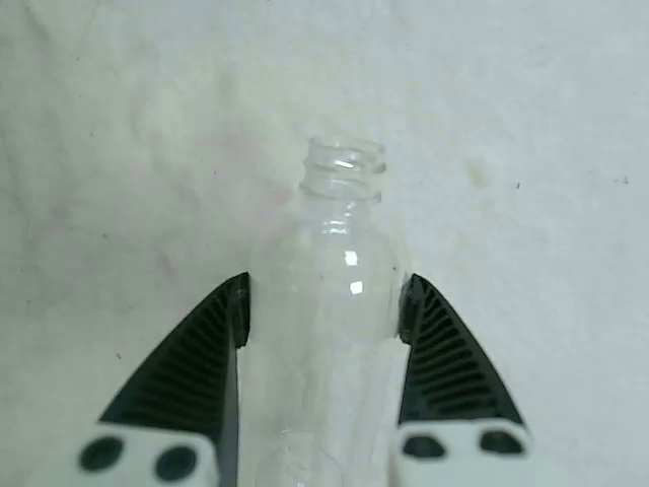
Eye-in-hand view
**Question:** What's the range from the camera to the spot at pixel 601,72 in cm?
**Answer:** 17.7

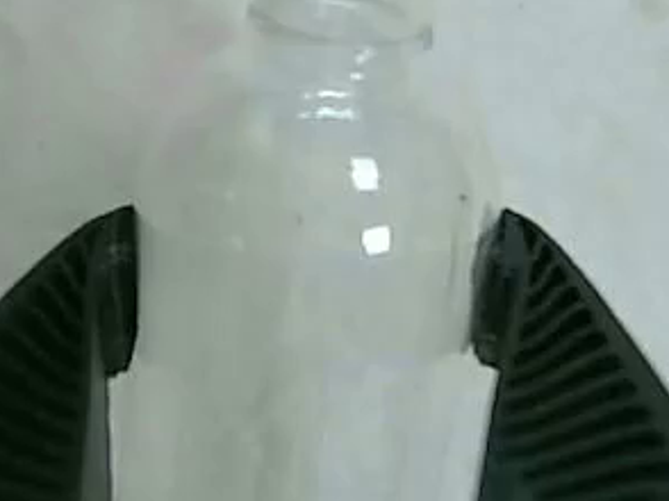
**Question:** What's the range from the camera to the spot at pixel 283,329 in cm?
**Answer:** 16.0

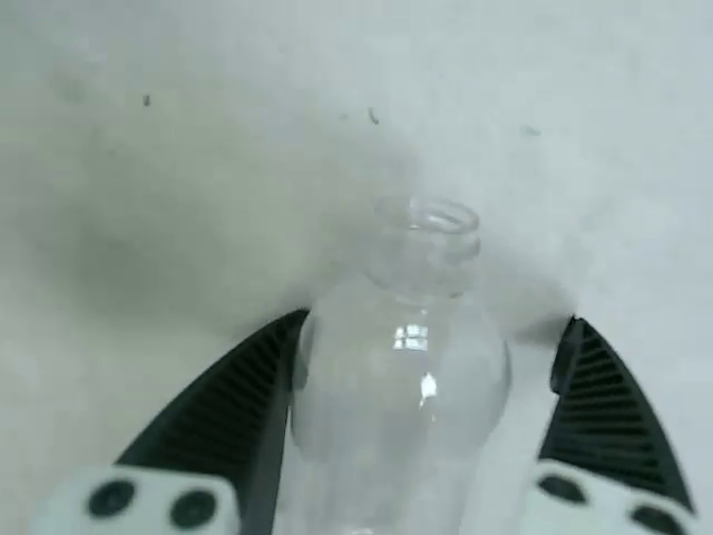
**Question:** What's the range from the camera to the spot at pixel 567,447 in cm?
**Answer:** 8.8

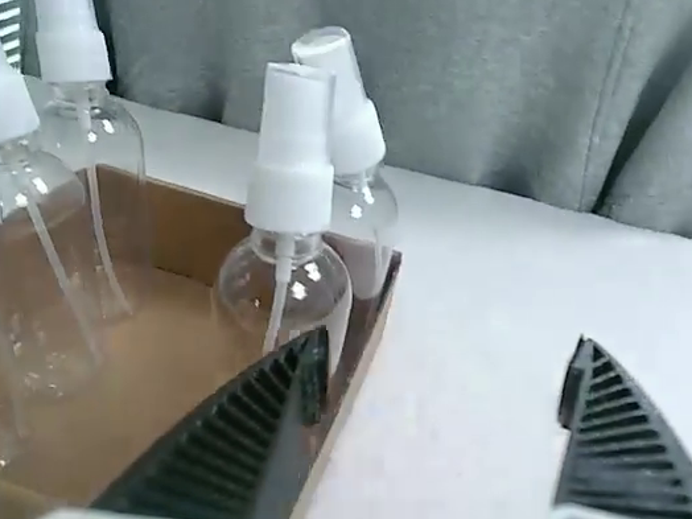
**Question:** What's the range from the camera to the spot at pixel 402,366 in cm?
**Answer:** 32.0

